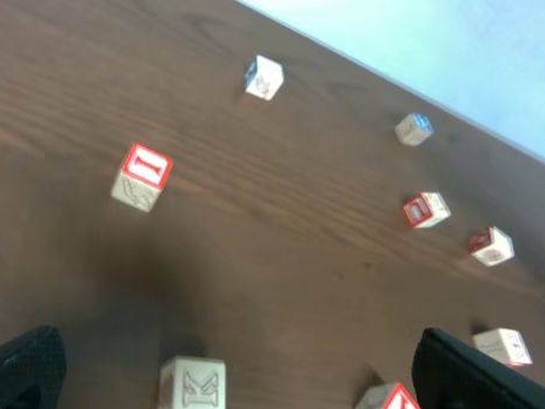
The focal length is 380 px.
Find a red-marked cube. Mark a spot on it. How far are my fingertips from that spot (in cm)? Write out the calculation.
Where the fingertips would meet: at (231, 347), depth ≈ 9.5 cm
Red-marked cube: at (425, 210), depth ≈ 41.9 cm
Ahead = object depth - fingertip depth = 41.9 - 9.5 = 32.4 cm
Right of the fingertips ≈ 21.0 cm
Down from the fingertips ≈ -3.6 cm
Total distance = √(ahead² + right² + down²) = √(32.4² + 21.0² + (-3.6)²) = 38.8 cm
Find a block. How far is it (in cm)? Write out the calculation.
Position in the image: (147, 165)
Opposite edges: (130, 204), (153, 151)
Span in pixels = √((153 - 130)² + (204 - 151)²) = 58 px
True span ≈ 4.1 cm
Distance = focal length · true span / span in pixels = 380 · 4.1 / 58 = 26.9 cm
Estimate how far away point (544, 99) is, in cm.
68.3
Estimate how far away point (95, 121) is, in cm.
30.2
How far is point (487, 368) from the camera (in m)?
0.071
